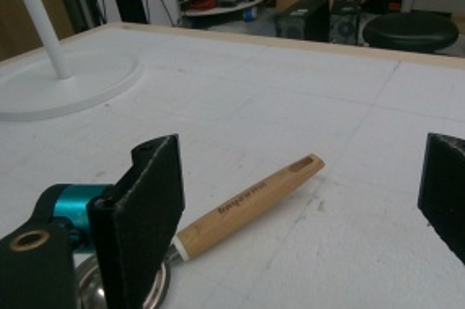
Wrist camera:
Input: Please, the length of the wooden handle? Tell me briefly.
Output: Roughly 118 mm.
Input: Teleop here, how wide is the wooden handle so I can set the jaws? Tell me briefly.
Output: About 20 mm.
